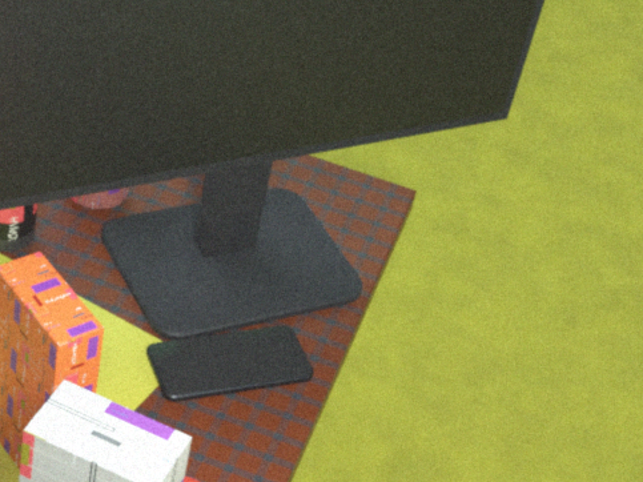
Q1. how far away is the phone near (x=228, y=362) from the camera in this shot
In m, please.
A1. 1.44 m.

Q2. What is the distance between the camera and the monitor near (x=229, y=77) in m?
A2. 1.39 m.

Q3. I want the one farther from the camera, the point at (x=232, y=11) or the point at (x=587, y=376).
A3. The point at (x=587, y=376).

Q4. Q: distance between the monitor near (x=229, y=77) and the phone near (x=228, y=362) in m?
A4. 0.26 m.

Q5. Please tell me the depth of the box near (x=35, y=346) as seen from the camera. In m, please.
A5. 1.21 m.

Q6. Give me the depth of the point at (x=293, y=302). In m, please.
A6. 1.51 m.

